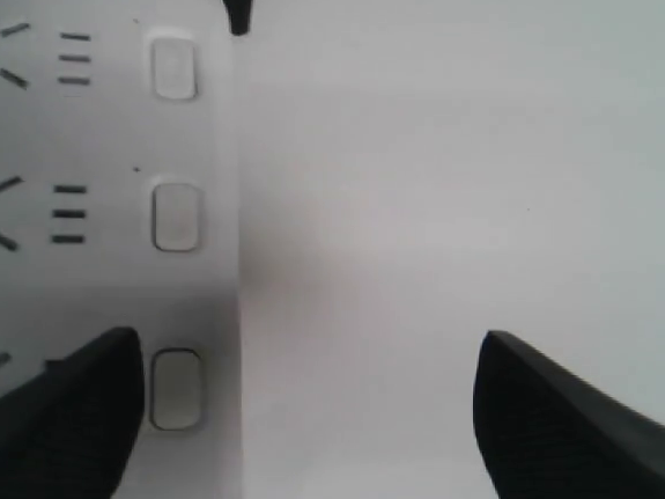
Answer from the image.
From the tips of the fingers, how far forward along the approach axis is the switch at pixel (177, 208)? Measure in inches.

1.5 in

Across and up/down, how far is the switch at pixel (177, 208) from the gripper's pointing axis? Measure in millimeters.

33 mm left, 30 mm up

